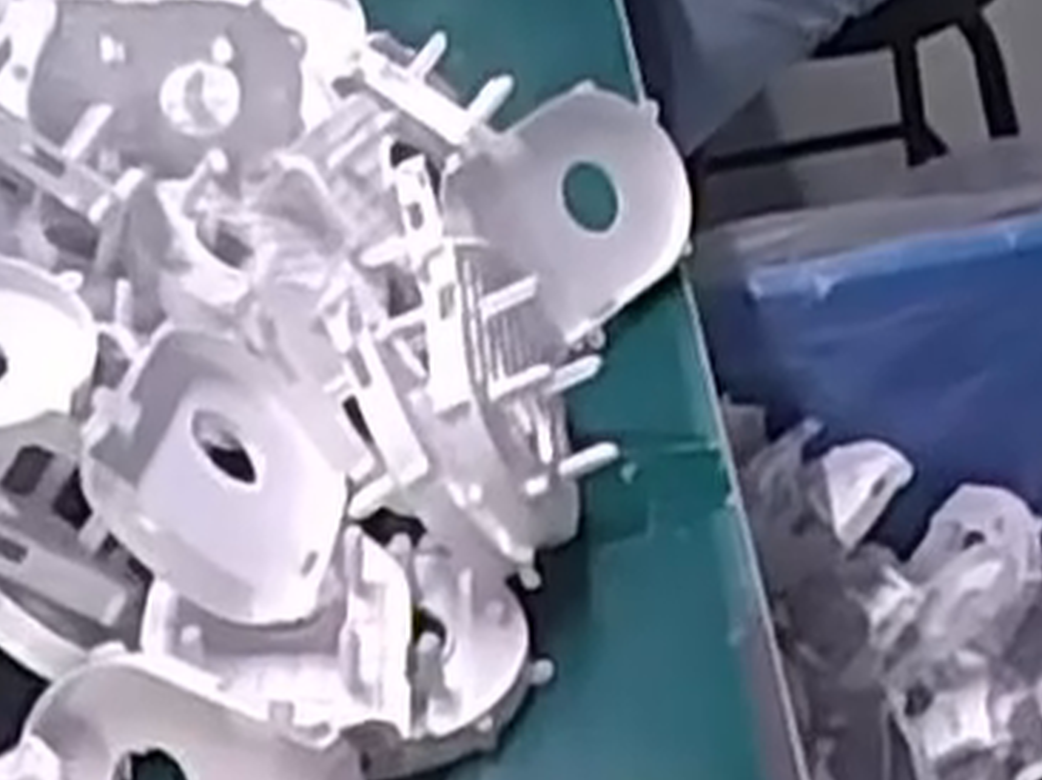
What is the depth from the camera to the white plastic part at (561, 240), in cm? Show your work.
Opposite edges: (518, 120), (655, 287)
Physical size across the view ≈ 6.8 cm
Apparent size = √((655 − 518)² + (287 − 120)²) = 216 px
Focal length ≈ 2000 px
Depth = focal length × physical size ÷ apparent size = 2000 × 6.8 ÷ 216 = 63.0 cm
